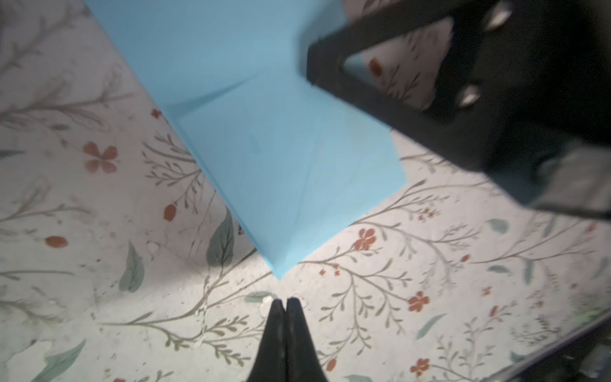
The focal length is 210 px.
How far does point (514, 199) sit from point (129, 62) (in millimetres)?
148

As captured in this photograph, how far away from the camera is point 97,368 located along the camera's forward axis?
0.114 meters

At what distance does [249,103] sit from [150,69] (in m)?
0.043

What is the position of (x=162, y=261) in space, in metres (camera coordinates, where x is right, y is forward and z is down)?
(-0.065, 0.111, 0.035)

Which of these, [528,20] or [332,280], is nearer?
[528,20]

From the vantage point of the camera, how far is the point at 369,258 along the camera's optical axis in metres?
0.142

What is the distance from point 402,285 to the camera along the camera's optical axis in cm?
15.4

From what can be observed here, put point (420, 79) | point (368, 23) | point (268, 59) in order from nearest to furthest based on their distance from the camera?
point (368, 23), point (268, 59), point (420, 79)

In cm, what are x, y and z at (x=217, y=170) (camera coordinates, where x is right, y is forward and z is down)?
(-3.5, 10.8, -0.9)

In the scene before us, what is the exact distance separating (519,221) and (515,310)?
85 mm

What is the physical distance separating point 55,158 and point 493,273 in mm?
293

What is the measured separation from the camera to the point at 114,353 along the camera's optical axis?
115 millimetres

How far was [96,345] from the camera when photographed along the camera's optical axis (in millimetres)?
112

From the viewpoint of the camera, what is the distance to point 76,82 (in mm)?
87

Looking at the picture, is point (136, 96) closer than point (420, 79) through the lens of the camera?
Yes

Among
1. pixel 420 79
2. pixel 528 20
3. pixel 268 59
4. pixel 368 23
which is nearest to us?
pixel 528 20

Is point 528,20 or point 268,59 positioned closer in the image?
point 528,20

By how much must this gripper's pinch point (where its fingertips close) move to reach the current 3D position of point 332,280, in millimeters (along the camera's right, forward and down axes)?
(30, 44, 4)

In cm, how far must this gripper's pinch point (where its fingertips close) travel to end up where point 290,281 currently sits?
3.7

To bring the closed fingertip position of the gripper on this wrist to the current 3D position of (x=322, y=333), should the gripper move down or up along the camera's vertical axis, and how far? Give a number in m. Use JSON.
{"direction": "down", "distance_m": 0.041}

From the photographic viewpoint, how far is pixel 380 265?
0.145 m

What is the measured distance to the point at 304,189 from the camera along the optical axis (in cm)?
12.1

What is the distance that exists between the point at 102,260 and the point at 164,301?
0.117 feet

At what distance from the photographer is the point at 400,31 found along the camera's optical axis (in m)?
0.078

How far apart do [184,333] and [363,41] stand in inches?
6.45

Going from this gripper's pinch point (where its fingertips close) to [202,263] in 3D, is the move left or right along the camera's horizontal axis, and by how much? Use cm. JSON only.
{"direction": "left", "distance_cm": 4.5}

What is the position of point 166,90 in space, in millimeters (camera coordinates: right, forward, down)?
(-54, 95, -41)
